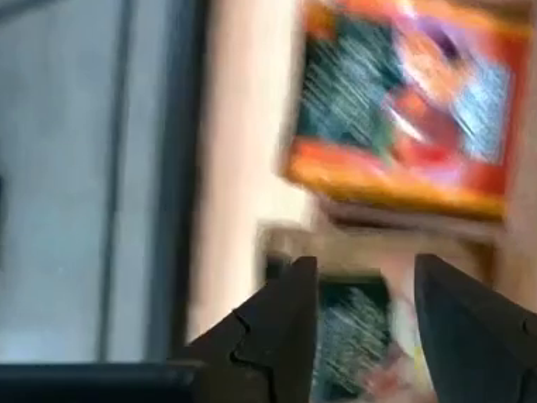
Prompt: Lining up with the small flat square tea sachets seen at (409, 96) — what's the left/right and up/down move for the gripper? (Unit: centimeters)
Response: 1.6 centimeters to the right / 3.7 centimeters up

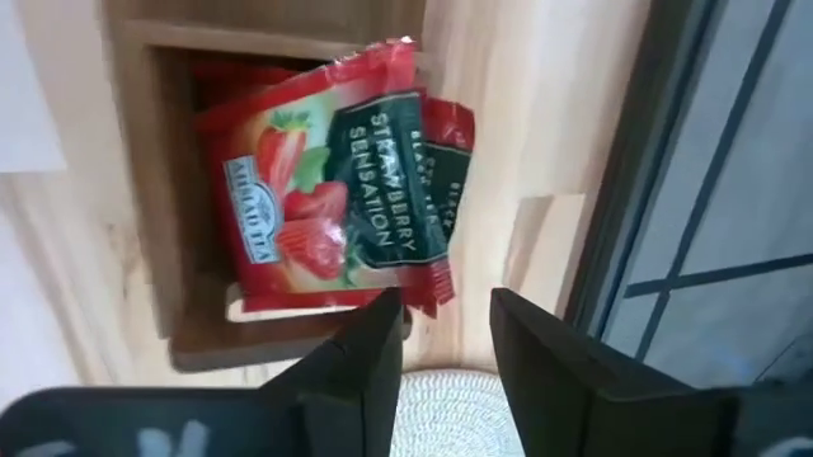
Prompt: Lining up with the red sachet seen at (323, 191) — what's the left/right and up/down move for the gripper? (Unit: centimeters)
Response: 3.2 centimeters to the left / 2.8 centimeters up

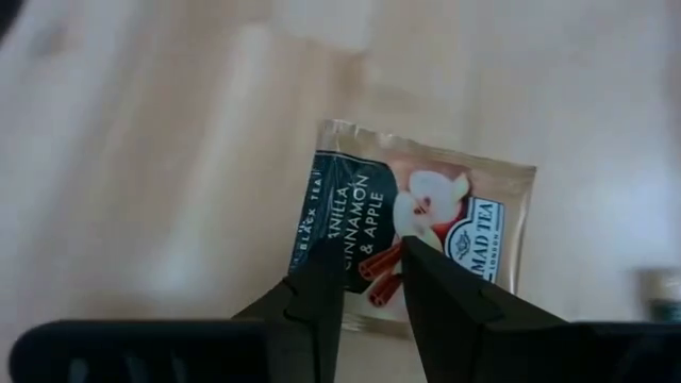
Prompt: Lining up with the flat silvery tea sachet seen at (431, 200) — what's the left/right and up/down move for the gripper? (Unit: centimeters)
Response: 1.6 centimeters to the right / 1.9 centimeters up

